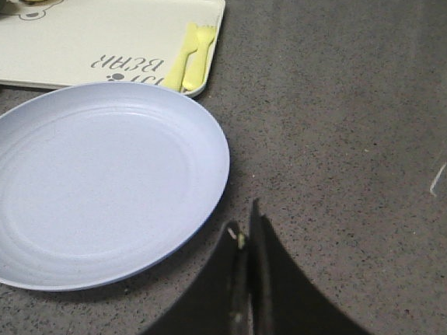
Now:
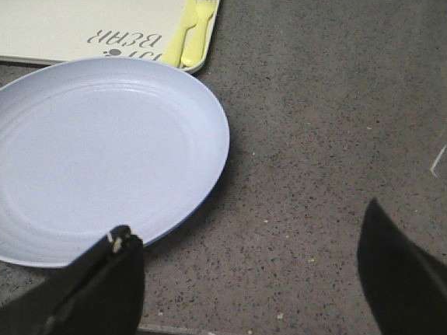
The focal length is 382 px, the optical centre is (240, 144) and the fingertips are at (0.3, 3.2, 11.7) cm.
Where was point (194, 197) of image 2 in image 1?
[194, 220]
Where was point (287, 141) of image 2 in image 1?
[286, 163]
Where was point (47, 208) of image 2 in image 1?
[49, 231]
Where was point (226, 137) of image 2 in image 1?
[226, 160]
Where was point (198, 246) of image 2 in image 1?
[198, 268]
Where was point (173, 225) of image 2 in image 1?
[173, 248]
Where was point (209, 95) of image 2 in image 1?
[209, 119]
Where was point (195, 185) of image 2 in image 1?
[195, 208]
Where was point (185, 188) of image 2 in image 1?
[185, 210]
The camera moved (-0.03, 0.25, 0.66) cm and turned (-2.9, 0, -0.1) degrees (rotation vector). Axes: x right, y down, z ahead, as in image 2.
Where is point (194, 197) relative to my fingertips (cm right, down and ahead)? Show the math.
In image 1: (194, 220)
Lens distortion: small
Corrected for the turn = (194, 220) rotated by (2.9, 0, 0.1) degrees = (194, 200)
Disparity in y = 200 − 197 = 3 px, too small to triangulate
Depth ≈ 29.7 cm
Right of the camera = (x − centre x) × depth ÷ focal length = (194 − 240) × 29.7 ÷ 382 = -3.6 cm
Down from the camera = (y − centre y) × depth ÷ focal length = (197 − 144) × 29.7 ÷ 382 = 4.1 cm
From the fingertips = (right, down, depth) − fingertips = (-3.6, 4.1, 29.7) − (0.3, 3.2, 11.7) = (-3.9, 0.9, 18.0) cm
Between the fingers? no
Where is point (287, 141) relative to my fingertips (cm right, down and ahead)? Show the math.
In image 1: (286, 163)
Lens distortion: small
Corrected for the turn = (286, 163) rotated by (2.9, 0, 0.1) degrees = (286, 144)
Disparity in y = 144 − 141 = 3 px, too small to triangulate
Depth ≈ 36.5 cm
Right of the camera = (x − centre x) × depth ÷ focal length = (287 − 240) × 36.5 ÷ 382 = 4.5 cm
Down from the camera = (y − centre y) × depth ÷ focal length = (141 − 144) × 36.5 ÷ 382 = -0.3 cm
From the fingertips = (right, down, depth) − fingertips = (4.5, -0.3, 36.5) − (0.3, 3.2, 11.7) = (4.2, -3.5, 24.8) cm
Between the fingers? no
